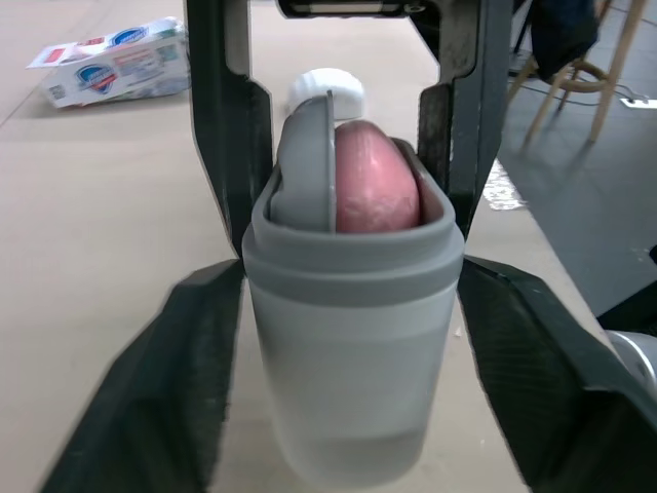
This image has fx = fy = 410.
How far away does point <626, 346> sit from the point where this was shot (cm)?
31.6 centimetres.

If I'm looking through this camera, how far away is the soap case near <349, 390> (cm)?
7.7 centimetres.

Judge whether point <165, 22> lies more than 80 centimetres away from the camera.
No.

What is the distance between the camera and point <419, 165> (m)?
0.088 metres.

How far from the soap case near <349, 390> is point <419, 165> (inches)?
1.9 inches.

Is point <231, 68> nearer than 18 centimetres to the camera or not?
Yes.

